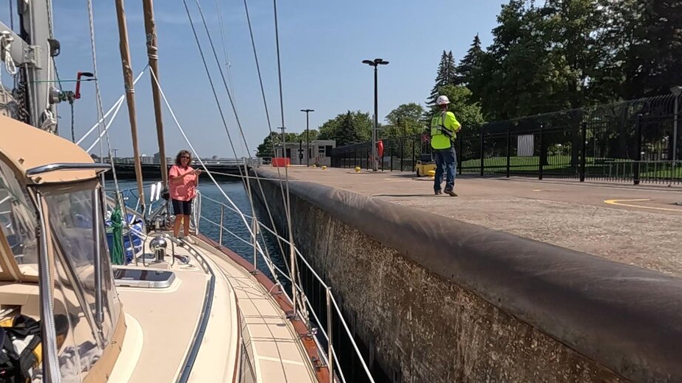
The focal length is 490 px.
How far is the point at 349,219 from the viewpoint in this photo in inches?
253

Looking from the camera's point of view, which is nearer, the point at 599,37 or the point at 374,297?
the point at 374,297

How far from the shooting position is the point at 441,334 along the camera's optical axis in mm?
3677

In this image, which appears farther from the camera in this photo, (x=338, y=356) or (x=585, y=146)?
(x=585, y=146)

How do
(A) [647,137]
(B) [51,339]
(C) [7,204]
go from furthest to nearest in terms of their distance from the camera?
(A) [647,137]
(C) [7,204]
(B) [51,339]

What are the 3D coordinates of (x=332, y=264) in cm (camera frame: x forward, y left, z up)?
(798, 11, -118)

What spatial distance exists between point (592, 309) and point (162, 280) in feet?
9.42

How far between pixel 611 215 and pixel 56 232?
5.67 m

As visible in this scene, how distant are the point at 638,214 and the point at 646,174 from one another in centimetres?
967

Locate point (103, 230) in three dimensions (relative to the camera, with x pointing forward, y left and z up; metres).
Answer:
(2.24, 1.01, -0.17)

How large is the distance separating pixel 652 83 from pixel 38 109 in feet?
96.7

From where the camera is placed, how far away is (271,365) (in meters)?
3.25

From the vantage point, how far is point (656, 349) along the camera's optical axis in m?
1.71

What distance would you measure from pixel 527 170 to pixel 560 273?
16608mm

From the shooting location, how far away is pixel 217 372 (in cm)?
238

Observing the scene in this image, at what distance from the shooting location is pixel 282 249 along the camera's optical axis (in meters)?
5.78

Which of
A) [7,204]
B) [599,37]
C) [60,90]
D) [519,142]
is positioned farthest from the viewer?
[599,37]

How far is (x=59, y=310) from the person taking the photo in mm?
1878

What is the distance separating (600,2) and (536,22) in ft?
13.3

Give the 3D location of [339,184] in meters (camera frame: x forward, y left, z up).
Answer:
(13.50, 0.00, 0.19)

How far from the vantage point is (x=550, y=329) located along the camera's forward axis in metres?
2.30

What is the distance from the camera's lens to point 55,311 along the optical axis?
6.09 feet

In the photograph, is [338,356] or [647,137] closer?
[338,356]
